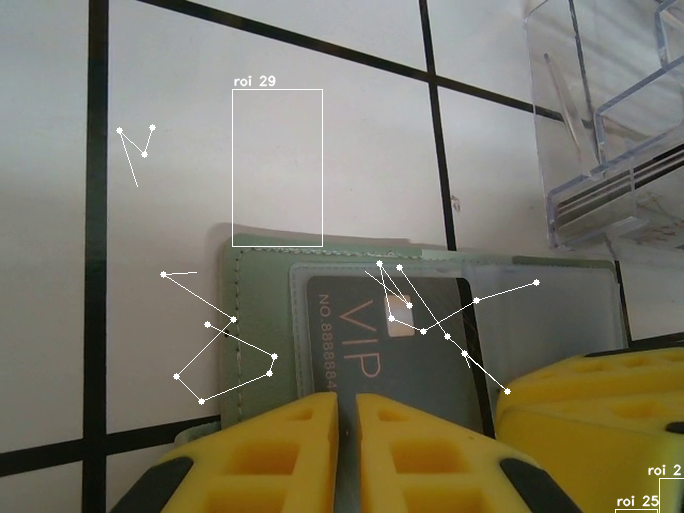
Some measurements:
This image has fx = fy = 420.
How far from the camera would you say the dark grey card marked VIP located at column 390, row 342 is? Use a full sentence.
The estimated depth of the dark grey card marked VIP located at column 390, row 342 from the camera is 110 mm.
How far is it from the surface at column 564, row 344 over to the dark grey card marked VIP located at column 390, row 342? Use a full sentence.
Taking depth into account, the surface at column 564, row 344 and the dark grey card marked VIP located at column 390, row 342 are 80 mm apart.
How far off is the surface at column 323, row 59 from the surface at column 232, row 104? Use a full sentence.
The distance separating the surface at column 232, row 104 and the surface at column 323, row 59 is roughly 34 mm.
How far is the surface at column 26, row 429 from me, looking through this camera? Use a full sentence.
The camera is separated from the surface at column 26, row 429 by 76 mm.
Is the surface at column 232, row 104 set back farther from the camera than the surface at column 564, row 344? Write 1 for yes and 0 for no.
0
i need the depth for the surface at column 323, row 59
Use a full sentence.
The range from the camera to the surface at column 323, row 59 is 122 mm.
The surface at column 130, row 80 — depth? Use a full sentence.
By my estimate, the surface at column 130, row 80 is 94 mm from the camera.
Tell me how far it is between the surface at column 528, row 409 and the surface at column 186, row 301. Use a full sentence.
The actual distance between the surface at column 528, row 409 and the surface at column 186, row 301 is close to 84 mm.
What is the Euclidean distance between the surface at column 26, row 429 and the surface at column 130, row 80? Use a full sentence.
Measured in 3D, the distance from the surface at column 26, row 429 to the surface at column 130, row 80 is 74 mm.
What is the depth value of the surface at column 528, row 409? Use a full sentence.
The camera sees the surface at column 528, row 409 at a depth of 100 mm.
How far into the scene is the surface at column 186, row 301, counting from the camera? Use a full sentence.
In camera coordinates, the surface at column 186, row 301 has a depth of 93 mm.
